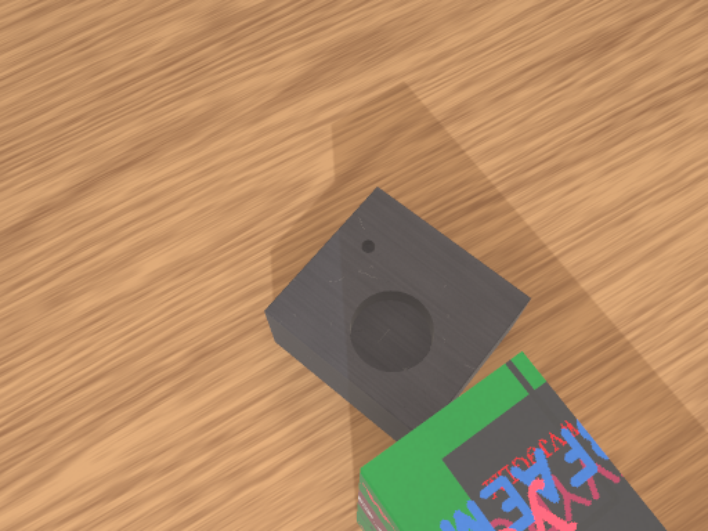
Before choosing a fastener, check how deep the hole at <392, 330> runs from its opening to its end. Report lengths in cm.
1.1 cm.
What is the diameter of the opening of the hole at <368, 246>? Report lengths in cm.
0.6 cm.
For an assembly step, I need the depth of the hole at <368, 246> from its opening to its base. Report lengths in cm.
0.4 cm.
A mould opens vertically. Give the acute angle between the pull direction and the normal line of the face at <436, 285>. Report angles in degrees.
0 degrees.
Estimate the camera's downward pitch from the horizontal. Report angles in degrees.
68 degrees.
